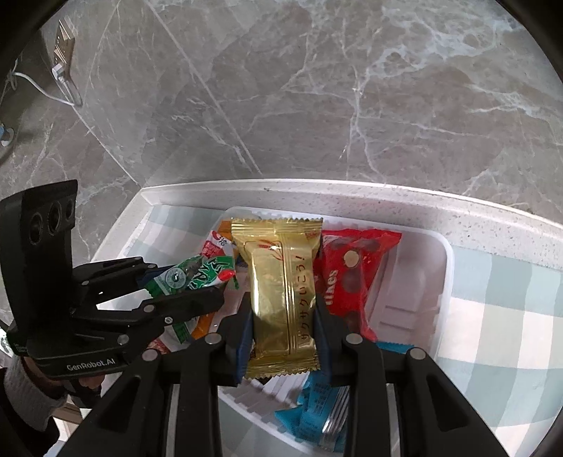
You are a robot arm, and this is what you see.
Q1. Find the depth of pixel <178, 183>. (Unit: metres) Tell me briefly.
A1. Pixel <178, 183> appears at a camera distance of 0.365 m.

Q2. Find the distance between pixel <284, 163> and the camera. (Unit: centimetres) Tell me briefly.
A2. The depth of pixel <284, 163> is 20.9 cm.

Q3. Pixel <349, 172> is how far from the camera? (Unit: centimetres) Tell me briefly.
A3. In this image, the depth of pixel <349, 172> is roughly 17.9 cm.

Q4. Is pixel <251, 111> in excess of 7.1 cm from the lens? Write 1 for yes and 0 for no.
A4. 1

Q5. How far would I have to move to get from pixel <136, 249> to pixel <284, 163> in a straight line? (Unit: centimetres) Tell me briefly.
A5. The direct distance between pixel <136, 249> and pixel <284, 163> works out to 41.4 cm.

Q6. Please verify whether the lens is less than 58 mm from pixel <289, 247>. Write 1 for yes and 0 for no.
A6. 0

